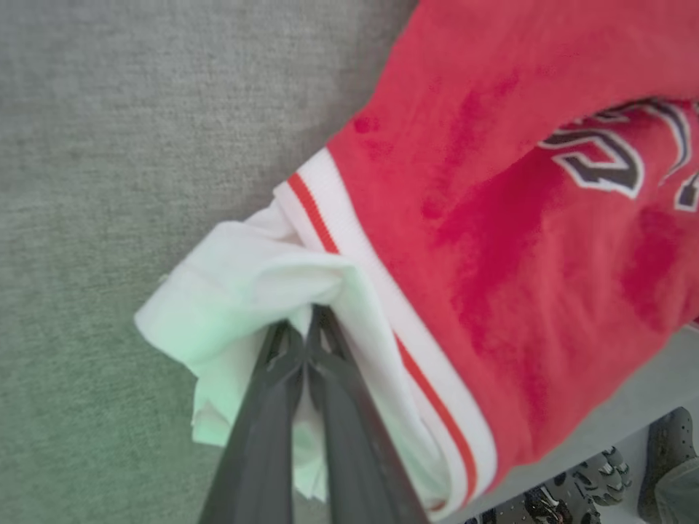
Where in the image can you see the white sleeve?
(250, 291)

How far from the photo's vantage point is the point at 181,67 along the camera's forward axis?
85 millimetres

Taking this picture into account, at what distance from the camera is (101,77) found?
0.079 m

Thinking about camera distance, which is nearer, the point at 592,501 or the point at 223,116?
the point at 223,116

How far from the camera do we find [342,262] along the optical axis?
85 mm

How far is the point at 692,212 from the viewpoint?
0.524 ft

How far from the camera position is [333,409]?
0.067m

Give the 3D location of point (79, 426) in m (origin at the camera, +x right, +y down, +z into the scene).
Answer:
(-0.071, 0.044, 0.086)

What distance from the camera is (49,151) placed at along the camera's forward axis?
0.076 meters

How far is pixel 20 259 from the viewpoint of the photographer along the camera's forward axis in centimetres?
7.5

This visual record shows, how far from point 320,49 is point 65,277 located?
91 millimetres

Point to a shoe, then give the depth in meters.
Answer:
(664,452), 0.802 meters

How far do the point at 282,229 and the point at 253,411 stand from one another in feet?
0.146

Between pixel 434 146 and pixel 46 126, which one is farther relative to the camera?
pixel 434 146

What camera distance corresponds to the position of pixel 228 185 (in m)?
0.092

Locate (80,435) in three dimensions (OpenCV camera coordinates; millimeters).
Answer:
(-71, 46, 86)

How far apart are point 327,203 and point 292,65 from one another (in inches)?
1.60

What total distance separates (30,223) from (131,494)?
80 mm

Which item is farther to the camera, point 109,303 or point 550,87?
point 550,87
